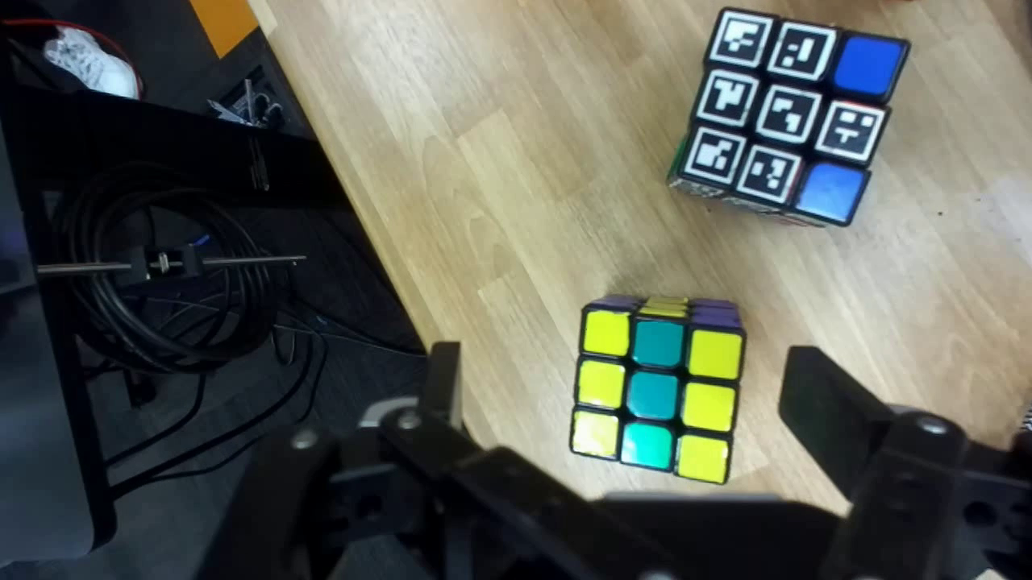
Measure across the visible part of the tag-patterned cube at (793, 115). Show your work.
Real size ≈ 5.2 cm
Edges: (699, 87), (878, 141)
Size in the image = √((878 - 699)² + (141 - 87)²) = 187 px
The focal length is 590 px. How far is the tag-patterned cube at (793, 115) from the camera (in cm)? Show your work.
Distance from the camera = focal length · real size / size in the image = 590 · 5.2 / 187 = 16.4 cm
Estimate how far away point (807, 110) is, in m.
0.170
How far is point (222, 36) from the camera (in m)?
1.112
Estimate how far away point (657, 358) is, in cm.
18.6
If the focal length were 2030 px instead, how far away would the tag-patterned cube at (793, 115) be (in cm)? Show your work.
Distance from the camera = focal length · real size / size in the image = 2030 · 5.2 / 187 = 56.4 cm
